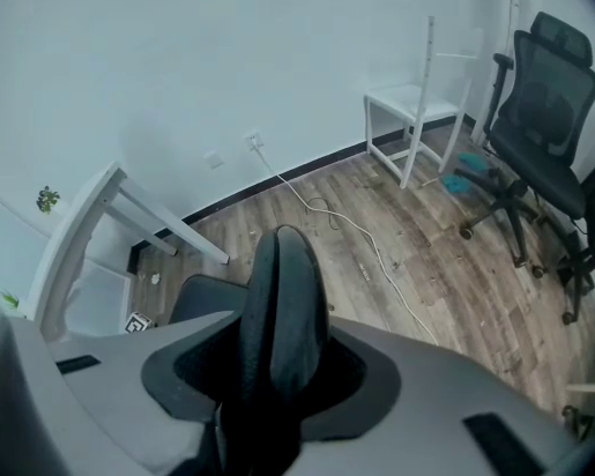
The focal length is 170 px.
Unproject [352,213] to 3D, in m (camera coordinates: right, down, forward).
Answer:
(0.310, -0.135, 0.954)

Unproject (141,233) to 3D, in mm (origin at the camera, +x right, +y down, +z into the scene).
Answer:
(-960, -10, 831)

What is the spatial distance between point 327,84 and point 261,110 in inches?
14.67

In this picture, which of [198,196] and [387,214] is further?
[198,196]

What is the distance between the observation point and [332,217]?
969mm

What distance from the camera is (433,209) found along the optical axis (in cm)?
86.0

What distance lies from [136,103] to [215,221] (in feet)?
2.833

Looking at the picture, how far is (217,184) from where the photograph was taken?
3.305 ft

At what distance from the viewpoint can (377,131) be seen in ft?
3.396

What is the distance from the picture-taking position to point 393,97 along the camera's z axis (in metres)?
0.717

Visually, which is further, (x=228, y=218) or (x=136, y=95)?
(x=228, y=218)

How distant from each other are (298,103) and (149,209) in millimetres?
857

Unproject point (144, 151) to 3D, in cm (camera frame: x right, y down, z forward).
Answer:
(-80.3, -45.4, 65.2)

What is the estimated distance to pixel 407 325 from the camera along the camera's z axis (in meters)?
0.661

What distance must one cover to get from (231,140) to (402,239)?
1.032 metres

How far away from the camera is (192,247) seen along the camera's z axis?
1.087m

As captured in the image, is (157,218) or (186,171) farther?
(186,171)

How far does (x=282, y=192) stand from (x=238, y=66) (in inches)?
30.05

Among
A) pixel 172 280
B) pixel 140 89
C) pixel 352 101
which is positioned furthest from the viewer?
pixel 172 280

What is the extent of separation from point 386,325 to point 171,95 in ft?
4.536

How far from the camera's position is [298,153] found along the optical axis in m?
1.022

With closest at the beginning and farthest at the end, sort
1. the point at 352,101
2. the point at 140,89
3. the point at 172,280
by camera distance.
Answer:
the point at 140,89 < the point at 352,101 < the point at 172,280

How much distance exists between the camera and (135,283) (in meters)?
1.051
